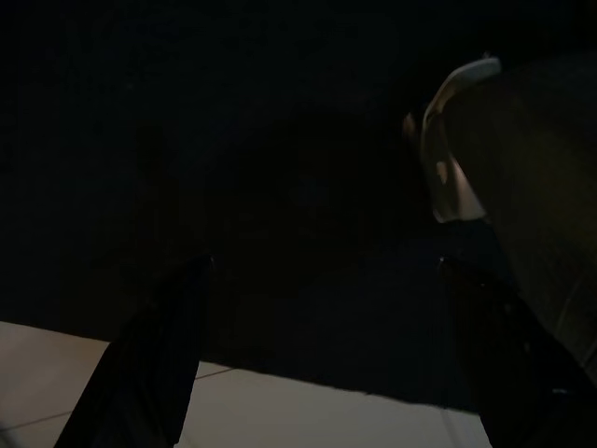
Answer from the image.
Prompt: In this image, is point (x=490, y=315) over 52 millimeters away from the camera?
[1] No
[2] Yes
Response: 2

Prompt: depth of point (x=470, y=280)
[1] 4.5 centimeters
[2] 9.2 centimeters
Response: 2

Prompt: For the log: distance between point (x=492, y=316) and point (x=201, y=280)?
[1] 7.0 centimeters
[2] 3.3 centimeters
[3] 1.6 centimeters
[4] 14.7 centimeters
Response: 1

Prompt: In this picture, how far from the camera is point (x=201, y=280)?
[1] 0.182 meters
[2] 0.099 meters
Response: 2

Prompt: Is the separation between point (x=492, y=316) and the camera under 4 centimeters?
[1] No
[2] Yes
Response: 1

